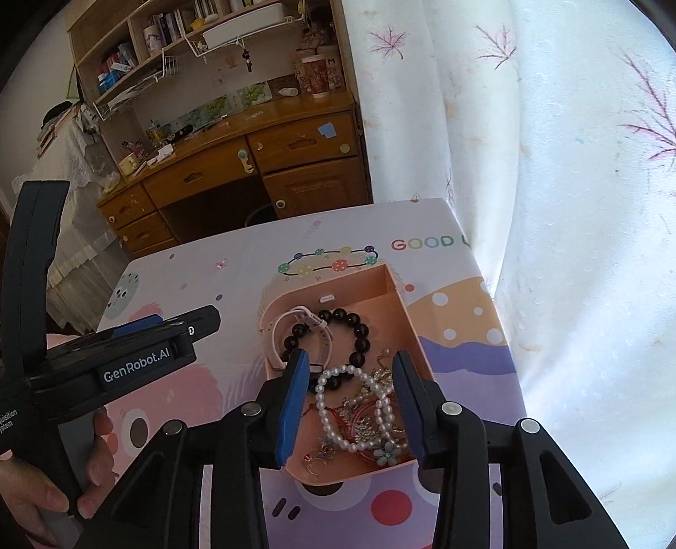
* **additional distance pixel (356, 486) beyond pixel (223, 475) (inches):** 5.1
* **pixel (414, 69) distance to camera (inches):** 13.4
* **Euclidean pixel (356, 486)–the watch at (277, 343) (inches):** 6.3
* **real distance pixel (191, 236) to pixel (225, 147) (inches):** 22.0
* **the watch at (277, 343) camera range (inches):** 10.4
